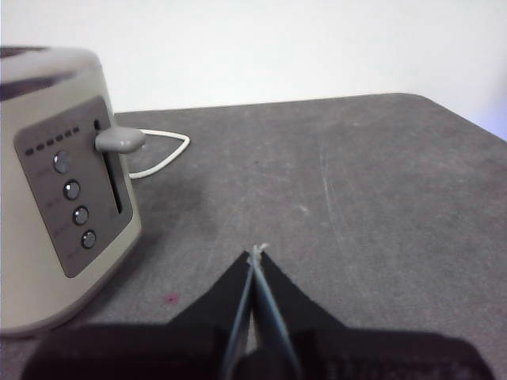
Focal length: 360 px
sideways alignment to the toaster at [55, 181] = left 12.8 centimeters
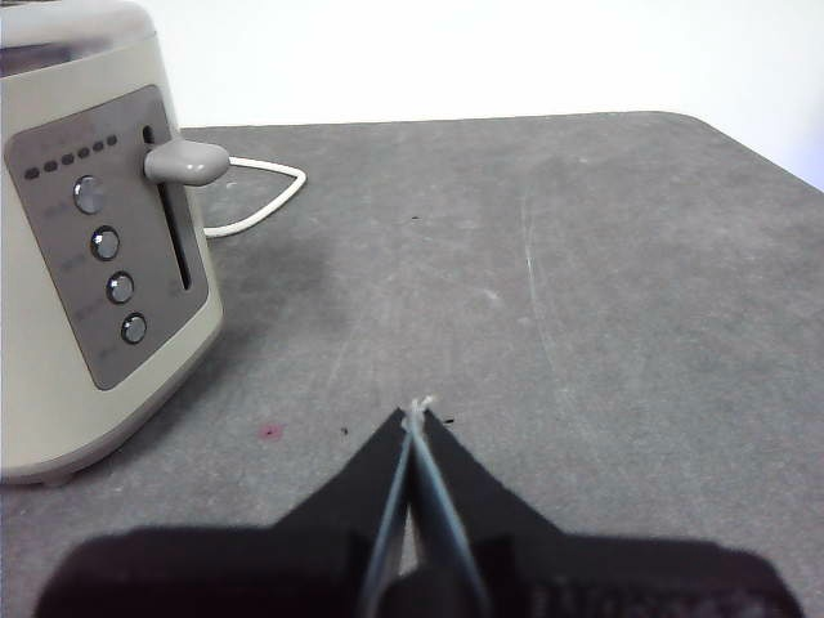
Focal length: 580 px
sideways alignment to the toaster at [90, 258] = left 12.7 centimeters
